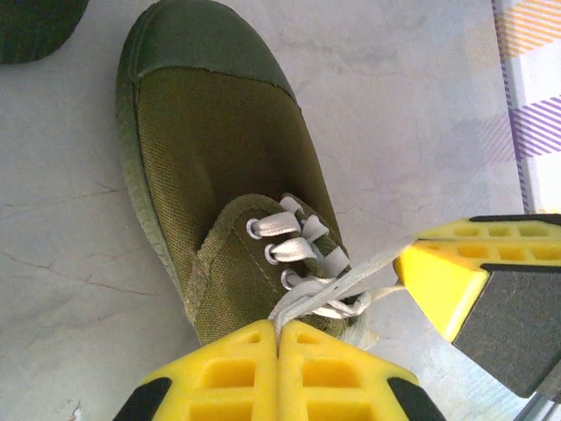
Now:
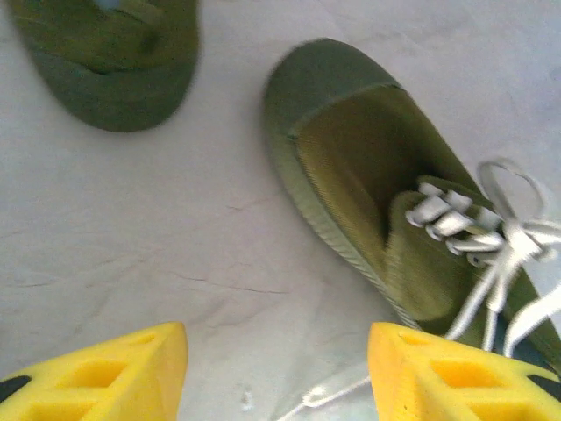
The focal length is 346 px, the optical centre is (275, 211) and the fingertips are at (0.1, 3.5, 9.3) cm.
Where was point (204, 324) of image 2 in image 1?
[35, 322]
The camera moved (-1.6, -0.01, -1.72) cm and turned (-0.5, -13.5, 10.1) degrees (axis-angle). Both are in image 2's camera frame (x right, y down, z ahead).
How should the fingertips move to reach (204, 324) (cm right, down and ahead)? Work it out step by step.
Match in image 1: (35, 322)
Lens distortion: small
With the camera's turn undone = (35, 322) rotated by (0.5, 13.5, -10.1) degrees = (160, 335)
Parallax in x = 160 - 204 = -44 px
Pixels from centre = 160 - 275 = -115 px
Depth = (focal length · move right - pixels from centre · move ahead) / parallax = (346 · (-1.6) - (-115) · (-1.72)) / (-44) = (-553.6 - 197.8) / (-44) = -751.4 / (-44) = 17.1 cm
Right of the camera = (x - centre x) · depth / focal length = (204 - 275) · 17.1 / 346 = -3.5 cm
Down from the camera = (y - centre y) · depth / focal length = (324 - 211) · 17.1 / 346 = 5.6 cm
Offset = (right, down, depth) - fingertips = (-3.5, 5.6, 17.1) - (0.1, 3.5, 9.3) = (-3.6, 2.1, 7.8) cm
Between the fingers? no
